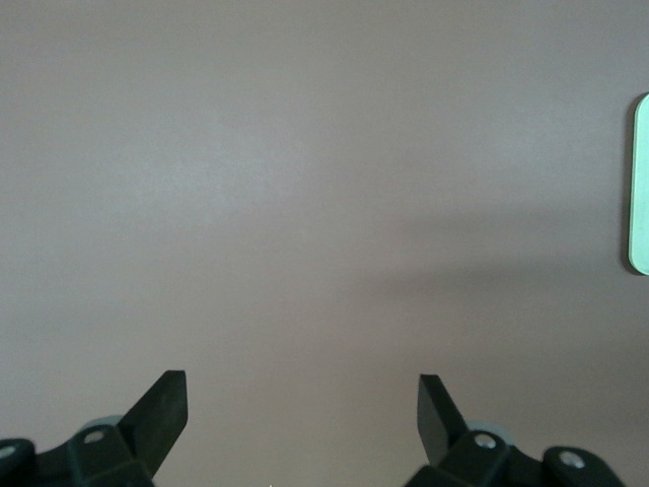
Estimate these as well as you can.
Any idea how far the surface at x=113, y=439 is from the surface at x=634, y=316 (inches)? No need to be exact. Leave out the unit.

28

I need to know which is nearer the camera, the surface at x=133, y=425 or the surface at x=98, y=407.

surface at x=133, y=425

what depth is the surface at x=634, y=316 at
(in inches) No need to be exact. Leave out the unit.

23

How far is the surface at x=436, y=59 from where the picture was taken (inches)? No need to be exact. Leave out the unit.

22

